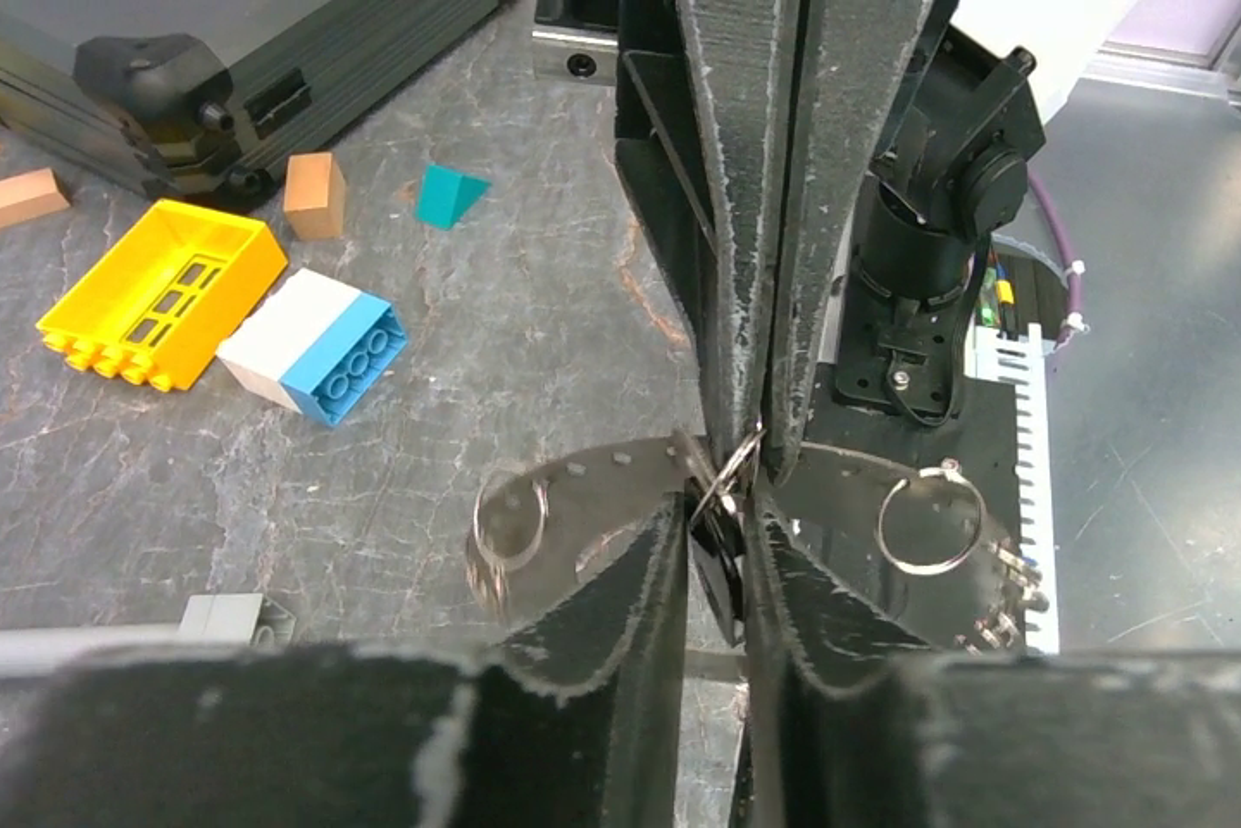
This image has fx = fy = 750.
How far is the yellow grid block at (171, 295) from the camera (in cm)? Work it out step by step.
True size ≈ 10.9 cm
Endpoints: (95, 372), (249, 218)
Size in pixels = √((249 - 95)² + (372 - 218)²) = 218 px
Depth = focal length · true size / size in pixels = 750 · 10.9 / 218 = 37.5 cm
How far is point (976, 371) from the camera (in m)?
0.419
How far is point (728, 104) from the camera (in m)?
0.106
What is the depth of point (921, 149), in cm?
33.6
